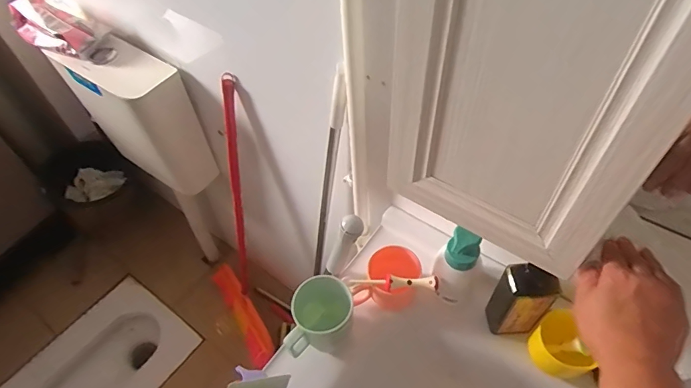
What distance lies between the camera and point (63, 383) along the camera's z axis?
1463 mm

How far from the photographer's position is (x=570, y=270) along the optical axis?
432 millimetres

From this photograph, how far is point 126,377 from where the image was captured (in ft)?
4.90

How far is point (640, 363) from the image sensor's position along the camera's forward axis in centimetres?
33.8

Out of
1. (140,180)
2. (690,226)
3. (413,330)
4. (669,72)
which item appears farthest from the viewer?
(140,180)

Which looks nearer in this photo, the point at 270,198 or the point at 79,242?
the point at 270,198

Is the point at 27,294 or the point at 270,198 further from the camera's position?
the point at 27,294

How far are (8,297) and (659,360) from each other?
1886mm

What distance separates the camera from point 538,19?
0.993 ft

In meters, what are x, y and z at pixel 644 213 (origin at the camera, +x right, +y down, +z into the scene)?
(0.322, 0.021, 0.469)

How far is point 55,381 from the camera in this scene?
1.46m

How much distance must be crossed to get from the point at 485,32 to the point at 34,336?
179.5cm

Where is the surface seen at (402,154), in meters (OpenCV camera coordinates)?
(0.062, -0.044, 0.481)

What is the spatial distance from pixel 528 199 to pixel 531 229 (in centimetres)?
3.9

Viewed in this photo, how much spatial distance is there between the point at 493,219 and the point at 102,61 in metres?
0.92

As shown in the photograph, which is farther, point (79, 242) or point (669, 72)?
point (79, 242)

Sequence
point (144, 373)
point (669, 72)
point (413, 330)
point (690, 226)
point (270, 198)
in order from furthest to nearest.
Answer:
point (144, 373)
point (270, 198)
point (413, 330)
point (690, 226)
point (669, 72)

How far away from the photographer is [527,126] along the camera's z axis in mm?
365

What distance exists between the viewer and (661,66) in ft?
0.88

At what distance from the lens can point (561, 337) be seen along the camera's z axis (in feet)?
1.95

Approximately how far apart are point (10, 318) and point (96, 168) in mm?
593

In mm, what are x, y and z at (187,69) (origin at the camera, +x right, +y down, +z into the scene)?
(-355, -280, 978)

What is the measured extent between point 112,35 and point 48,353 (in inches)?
46.27
